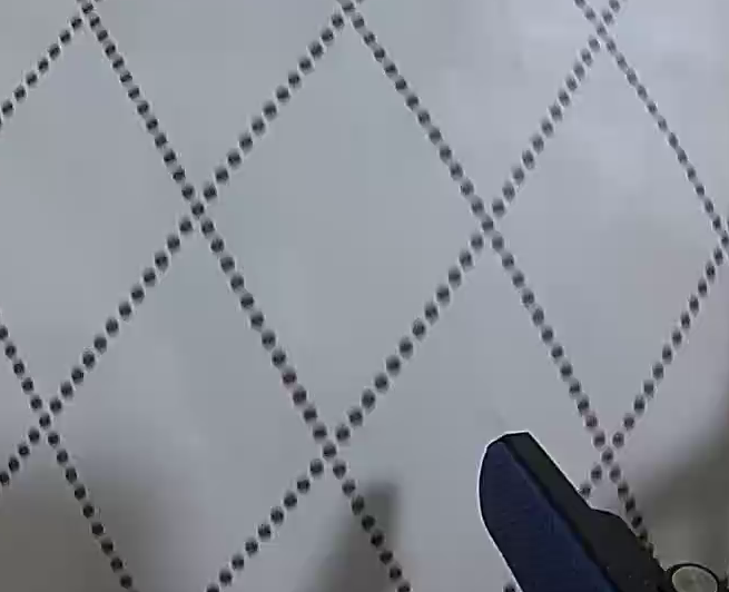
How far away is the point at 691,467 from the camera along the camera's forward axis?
6.19 inches

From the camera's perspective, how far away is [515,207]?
15.8 centimetres

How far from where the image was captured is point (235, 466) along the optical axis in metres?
0.149

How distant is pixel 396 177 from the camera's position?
156 mm

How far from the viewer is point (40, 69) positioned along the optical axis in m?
0.153

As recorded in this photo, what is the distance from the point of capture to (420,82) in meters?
0.158

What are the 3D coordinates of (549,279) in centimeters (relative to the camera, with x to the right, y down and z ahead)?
(4.4, -0.3, 15.7)

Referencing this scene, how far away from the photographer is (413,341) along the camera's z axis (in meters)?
0.154

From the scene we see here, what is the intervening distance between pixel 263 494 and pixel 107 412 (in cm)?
4.0

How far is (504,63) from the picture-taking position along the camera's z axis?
160mm

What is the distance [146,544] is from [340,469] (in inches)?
1.89

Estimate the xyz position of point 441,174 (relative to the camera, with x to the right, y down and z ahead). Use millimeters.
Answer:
(18, -28, 157)

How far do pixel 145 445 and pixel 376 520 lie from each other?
0.182 ft

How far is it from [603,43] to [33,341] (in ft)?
0.528

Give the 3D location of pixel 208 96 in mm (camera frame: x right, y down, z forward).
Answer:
(-36, -47, 154)

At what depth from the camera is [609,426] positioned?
0.156 metres

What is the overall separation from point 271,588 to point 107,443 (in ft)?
0.168

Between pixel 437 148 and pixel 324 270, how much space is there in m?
0.039
